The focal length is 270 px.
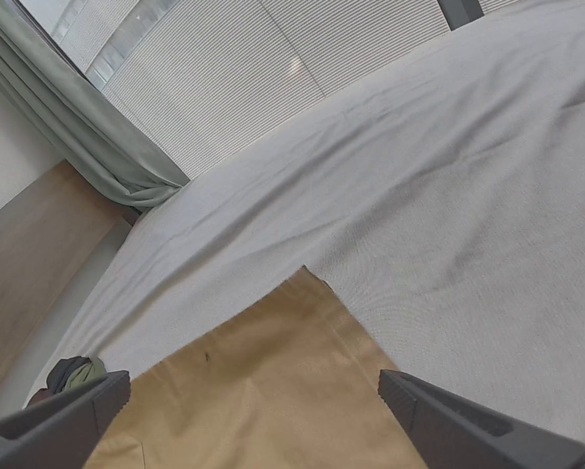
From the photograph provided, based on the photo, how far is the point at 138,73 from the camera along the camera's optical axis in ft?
2.94

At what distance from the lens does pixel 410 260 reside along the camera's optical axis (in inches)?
9.45

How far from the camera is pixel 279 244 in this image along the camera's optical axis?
37.6 centimetres

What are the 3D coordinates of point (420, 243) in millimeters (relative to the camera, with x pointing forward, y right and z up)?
(246, 121, -8)

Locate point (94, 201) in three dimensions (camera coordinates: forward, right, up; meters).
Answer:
(1.009, -0.890, 0.155)

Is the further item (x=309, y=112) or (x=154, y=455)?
(x=309, y=112)

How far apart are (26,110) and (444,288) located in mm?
1502

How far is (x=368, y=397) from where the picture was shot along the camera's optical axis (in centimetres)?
16.9

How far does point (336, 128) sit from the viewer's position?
0.58m

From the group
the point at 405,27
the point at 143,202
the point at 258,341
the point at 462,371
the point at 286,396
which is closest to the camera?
the point at 462,371

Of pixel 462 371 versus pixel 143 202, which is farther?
pixel 143 202

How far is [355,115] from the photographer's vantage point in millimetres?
577

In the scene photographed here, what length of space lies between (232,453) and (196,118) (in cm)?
113.8

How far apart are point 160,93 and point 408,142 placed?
1024 mm

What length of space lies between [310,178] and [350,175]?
0.09m

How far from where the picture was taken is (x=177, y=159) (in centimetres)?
113.9

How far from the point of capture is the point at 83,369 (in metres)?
0.37

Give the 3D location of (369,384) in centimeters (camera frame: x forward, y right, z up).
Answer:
(17.7, 5.8, -10.6)

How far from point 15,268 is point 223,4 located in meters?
1.21

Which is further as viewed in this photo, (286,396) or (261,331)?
(261,331)

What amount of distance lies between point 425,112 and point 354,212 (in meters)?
0.24

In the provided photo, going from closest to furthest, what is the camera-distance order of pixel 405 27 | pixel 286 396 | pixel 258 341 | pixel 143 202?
pixel 286 396 < pixel 258 341 < pixel 405 27 < pixel 143 202

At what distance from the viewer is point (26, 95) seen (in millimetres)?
719
